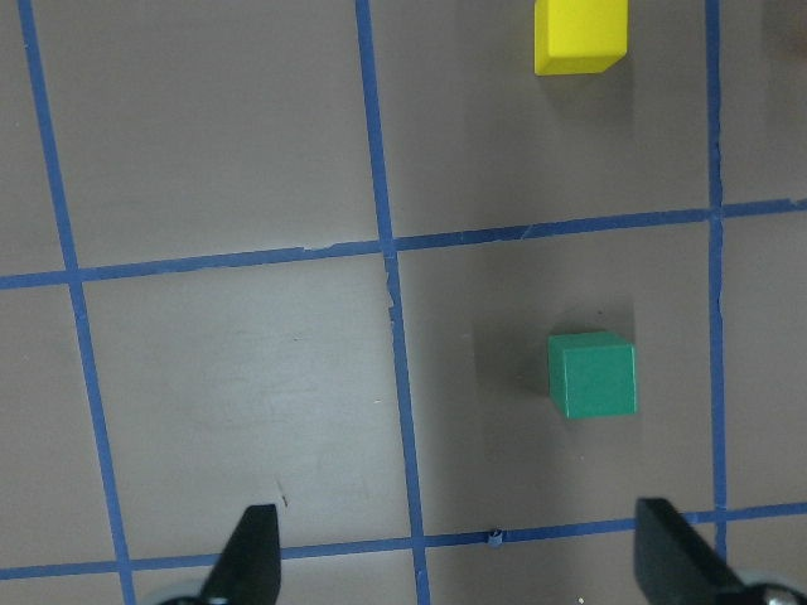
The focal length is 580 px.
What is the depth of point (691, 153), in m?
0.422
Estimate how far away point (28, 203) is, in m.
0.433
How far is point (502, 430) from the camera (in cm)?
45.4
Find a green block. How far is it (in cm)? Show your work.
Pixel: (593, 366)
Edge pixels: (550, 377), (635, 372)
Size in the image = √((635 - 550)² + (377 - 372)²) = 85 px
Actual size ≈ 5.8 cm
Depth = focal length · actual size / size in the image = 580 · 5.8 / 85 = 39.6 cm
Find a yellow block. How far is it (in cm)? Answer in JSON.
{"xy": [581, 34], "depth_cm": 36.5}
